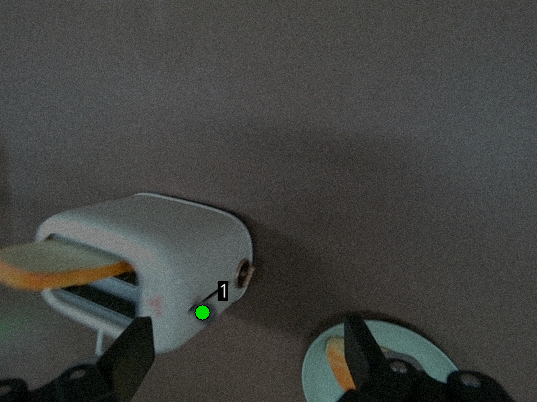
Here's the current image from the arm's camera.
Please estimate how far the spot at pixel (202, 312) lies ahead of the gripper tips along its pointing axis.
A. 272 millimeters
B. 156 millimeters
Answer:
B
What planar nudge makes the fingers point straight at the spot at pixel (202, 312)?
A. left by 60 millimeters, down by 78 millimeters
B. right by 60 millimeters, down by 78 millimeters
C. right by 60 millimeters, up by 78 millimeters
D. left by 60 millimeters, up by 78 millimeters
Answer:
A
